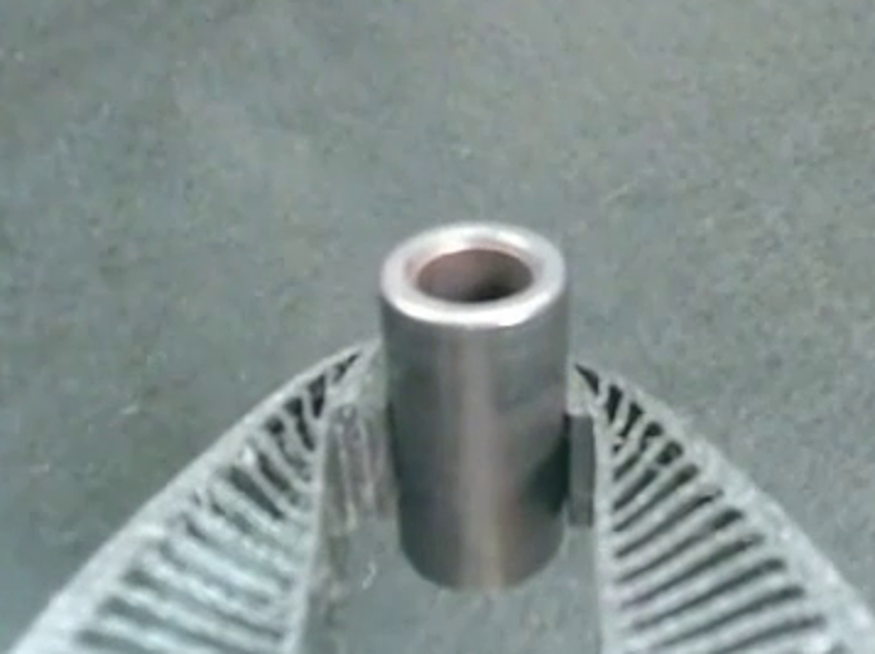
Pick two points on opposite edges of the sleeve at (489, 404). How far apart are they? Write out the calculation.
Actual size ≈ 1.9 cm
Endpoints: (388, 417), (566, 395)
Apparent size = √((566 − 388)² + (417 − 395)²) = 179 px
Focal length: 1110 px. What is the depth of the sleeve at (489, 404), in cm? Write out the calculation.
Depth = focal length × actual size ÷ apparent size = 1110 × 1.9 ÷ 179 = 11.8 cm
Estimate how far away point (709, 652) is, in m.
0.09
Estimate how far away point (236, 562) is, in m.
0.09
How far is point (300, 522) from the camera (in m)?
0.10
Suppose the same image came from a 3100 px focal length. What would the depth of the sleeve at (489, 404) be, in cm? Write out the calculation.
Depth = focal length × actual size ÷ apparent size = 3100 × 1.9 ÷ 179 = 32.9 cm
